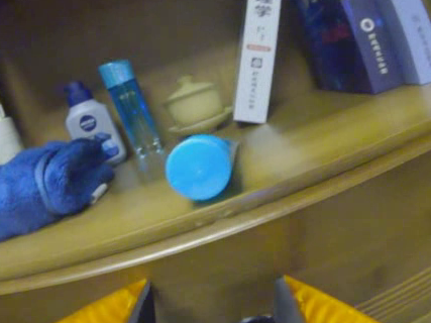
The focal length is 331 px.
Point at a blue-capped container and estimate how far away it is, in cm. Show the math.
Position in the image: (201, 167)
Edge pixels: (165, 168), (233, 168)
Size in the image = 233 - 165 = 68 px
Real size ~ 3.0 cm
Depth = focal length * real size / size in the image = 331 * 3.0 / 68 = 14.6 cm
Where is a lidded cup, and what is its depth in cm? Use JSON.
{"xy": [195, 103], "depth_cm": 37.6}
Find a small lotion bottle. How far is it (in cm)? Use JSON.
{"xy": [89, 117], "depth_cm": 40.8}
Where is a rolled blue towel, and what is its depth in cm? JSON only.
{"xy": [6, 196], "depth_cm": 19.7}
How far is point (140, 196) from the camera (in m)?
0.21
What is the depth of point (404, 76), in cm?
25.5
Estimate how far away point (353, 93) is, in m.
0.32
